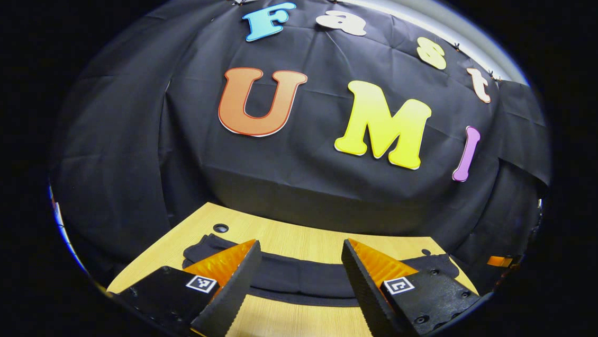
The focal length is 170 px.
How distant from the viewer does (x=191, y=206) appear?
2.204ft

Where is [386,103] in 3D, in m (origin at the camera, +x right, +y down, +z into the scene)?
(0.317, -0.276, 0.522)

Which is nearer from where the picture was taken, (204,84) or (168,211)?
(204,84)

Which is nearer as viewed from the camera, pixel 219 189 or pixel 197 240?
pixel 197 240

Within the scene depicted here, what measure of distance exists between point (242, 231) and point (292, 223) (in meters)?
0.208

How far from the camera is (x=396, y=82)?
500mm

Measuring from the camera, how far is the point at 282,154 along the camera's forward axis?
57.8 centimetres

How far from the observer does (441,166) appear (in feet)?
1.829

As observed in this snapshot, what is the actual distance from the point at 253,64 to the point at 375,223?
877 mm

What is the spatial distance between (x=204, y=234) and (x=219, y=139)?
386mm

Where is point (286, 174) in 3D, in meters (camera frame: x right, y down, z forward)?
(-0.046, 0.022, 0.592)

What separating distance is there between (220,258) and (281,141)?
0.505 metres

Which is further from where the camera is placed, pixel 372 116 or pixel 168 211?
pixel 168 211

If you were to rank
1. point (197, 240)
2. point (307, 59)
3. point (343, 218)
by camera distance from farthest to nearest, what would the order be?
point (343, 218) → point (307, 59) → point (197, 240)

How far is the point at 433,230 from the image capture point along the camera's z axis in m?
0.639

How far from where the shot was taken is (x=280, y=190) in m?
0.607

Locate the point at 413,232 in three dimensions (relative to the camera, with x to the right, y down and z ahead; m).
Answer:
(0.567, 0.357, 0.643)

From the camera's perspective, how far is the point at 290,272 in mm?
368

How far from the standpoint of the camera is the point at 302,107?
54.3 cm

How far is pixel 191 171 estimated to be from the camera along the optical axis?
2.024 ft

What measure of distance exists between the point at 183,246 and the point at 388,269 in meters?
0.523

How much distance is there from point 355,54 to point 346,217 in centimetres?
73.5

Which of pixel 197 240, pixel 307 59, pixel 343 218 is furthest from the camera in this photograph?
pixel 343 218
